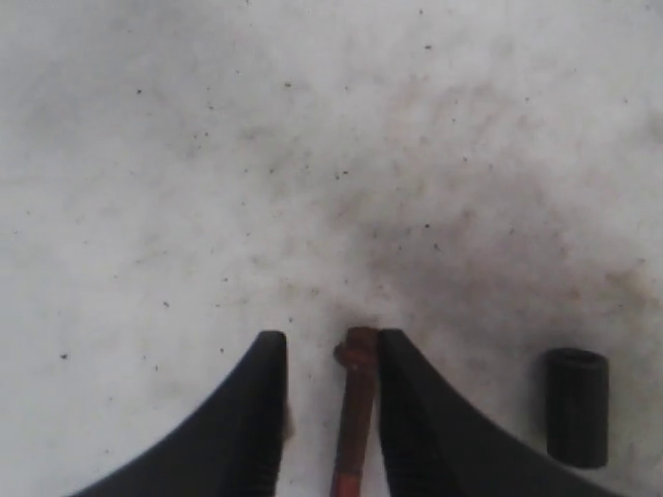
Okay, and how long is the short black sleeve near (x=577, y=407), in millimeters? No need to be exact.
36
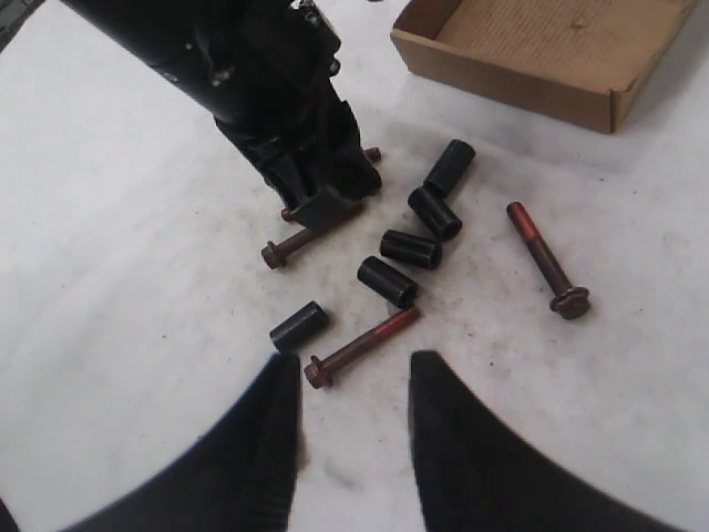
Okay, and how long is the lone sleeve near (x=300, y=326), in millimeters? No need to be exact.
37
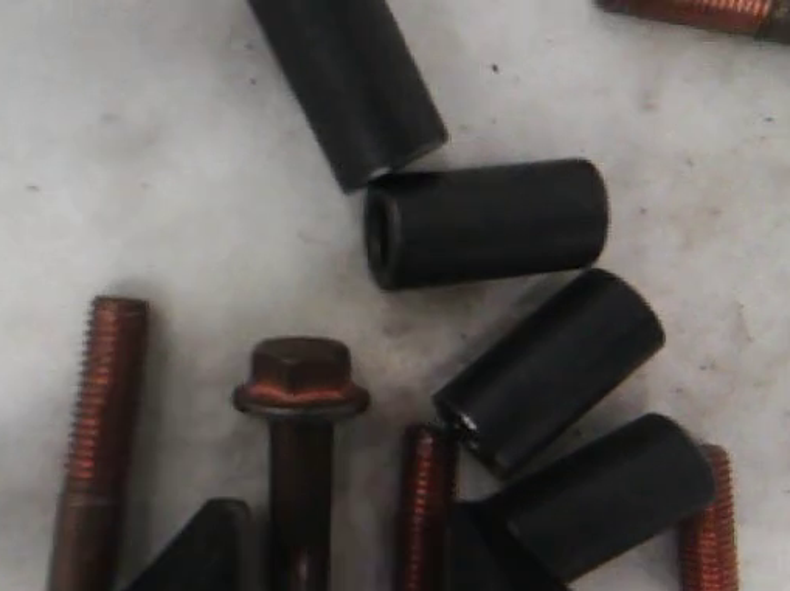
Okay, and how long is the matt black cylindrical sleeves near (x=486, y=224), in millimeters? No need to be exact.
34
